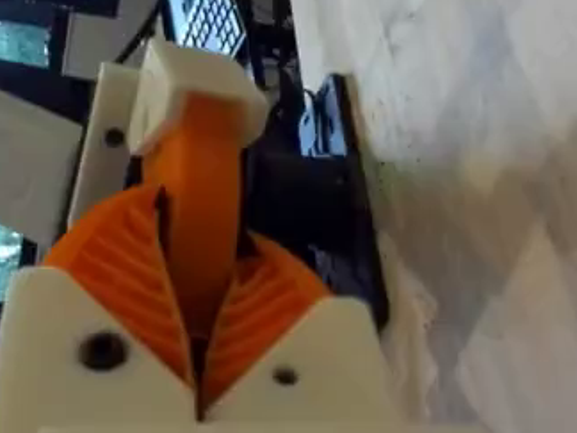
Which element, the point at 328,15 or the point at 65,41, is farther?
the point at 65,41

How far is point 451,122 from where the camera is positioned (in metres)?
0.365

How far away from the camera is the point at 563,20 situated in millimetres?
294

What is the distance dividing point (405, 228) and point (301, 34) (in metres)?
0.268

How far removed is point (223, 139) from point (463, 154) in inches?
7.68

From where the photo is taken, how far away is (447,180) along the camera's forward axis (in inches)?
14.31

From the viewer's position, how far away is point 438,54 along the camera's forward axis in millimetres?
383

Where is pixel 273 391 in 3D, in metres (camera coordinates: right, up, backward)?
(-0.004, -0.040, -0.155)

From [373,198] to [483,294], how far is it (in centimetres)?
12.8

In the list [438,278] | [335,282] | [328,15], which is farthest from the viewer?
[328,15]

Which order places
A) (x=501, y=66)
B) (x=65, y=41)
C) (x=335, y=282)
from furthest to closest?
(x=65, y=41)
(x=335, y=282)
(x=501, y=66)

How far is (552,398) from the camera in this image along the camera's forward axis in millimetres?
281

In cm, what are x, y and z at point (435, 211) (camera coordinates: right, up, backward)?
(7.8, 0.4, -37.2)

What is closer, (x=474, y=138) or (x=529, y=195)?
(x=529, y=195)

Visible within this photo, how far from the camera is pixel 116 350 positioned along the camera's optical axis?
0.508 ft

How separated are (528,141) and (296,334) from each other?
184 millimetres

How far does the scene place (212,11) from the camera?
30.71 inches

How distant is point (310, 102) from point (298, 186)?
116 millimetres

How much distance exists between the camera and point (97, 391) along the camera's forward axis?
5.57 inches

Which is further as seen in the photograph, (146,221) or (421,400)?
(421,400)

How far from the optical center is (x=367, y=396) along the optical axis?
0.515 ft

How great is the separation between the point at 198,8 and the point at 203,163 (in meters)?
0.692

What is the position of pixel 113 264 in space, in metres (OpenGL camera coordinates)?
(-0.047, -0.013, -0.170)
